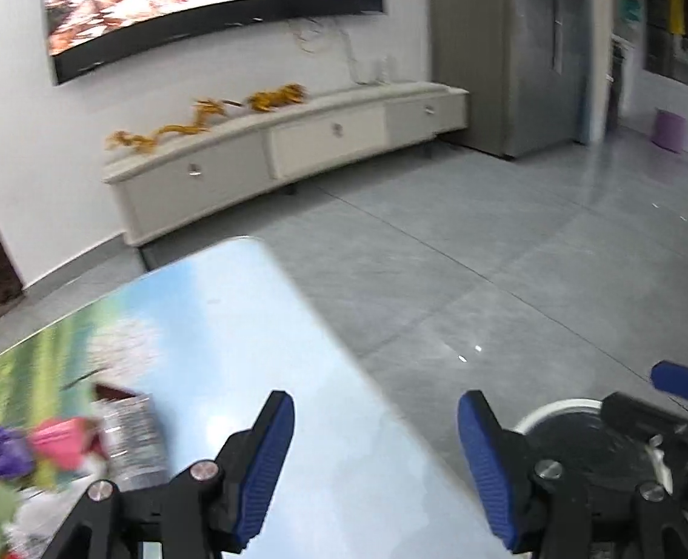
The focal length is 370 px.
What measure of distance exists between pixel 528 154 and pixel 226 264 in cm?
211.6

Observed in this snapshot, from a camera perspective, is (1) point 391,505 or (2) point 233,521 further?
(1) point 391,505

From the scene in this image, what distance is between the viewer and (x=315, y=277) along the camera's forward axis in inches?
45.15

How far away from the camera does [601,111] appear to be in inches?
81.58

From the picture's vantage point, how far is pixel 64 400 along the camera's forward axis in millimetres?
262

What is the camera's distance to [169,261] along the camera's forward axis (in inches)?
53.02

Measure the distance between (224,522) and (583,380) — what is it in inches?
35.01

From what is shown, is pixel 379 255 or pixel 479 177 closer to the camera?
pixel 379 255

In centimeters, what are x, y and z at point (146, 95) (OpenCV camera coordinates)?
(-82.2, -75.7, 123.7)

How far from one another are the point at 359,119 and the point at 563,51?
1.40 meters

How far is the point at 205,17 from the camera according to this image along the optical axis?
1.16 m

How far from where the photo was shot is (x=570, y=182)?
1610mm

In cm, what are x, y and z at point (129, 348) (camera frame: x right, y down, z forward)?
(-20.6, 6.2, 30.8)

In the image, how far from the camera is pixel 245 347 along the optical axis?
295 millimetres

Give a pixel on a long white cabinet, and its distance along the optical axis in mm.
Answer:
(285,147), 1445 mm

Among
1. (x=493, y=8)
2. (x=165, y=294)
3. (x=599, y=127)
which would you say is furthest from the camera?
(x=599, y=127)

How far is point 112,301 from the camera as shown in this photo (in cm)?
37.2

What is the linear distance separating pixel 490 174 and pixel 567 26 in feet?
3.89
